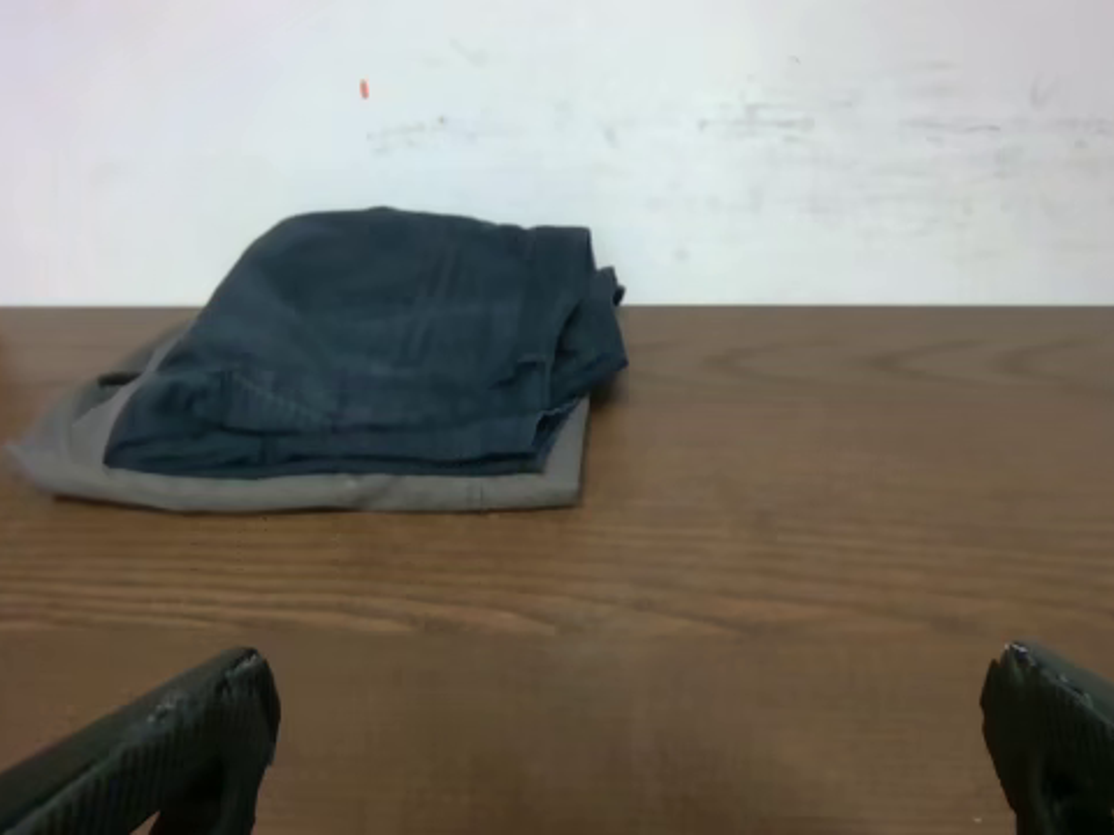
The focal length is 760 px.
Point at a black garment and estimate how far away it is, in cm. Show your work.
Position in the image: (400, 344)
Edges: (178, 344), (621, 340)
Apparent size = sqrt((621 - 178)^2 + (344 - 340)^2) = 443 px
Actual size ≈ 24.7 cm
Distance = focal length * actual size / apparent size = 760 * 24.7 / 443 = 42.4 cm
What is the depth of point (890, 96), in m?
0.530
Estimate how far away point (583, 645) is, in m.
0.314
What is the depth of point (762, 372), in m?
0.519
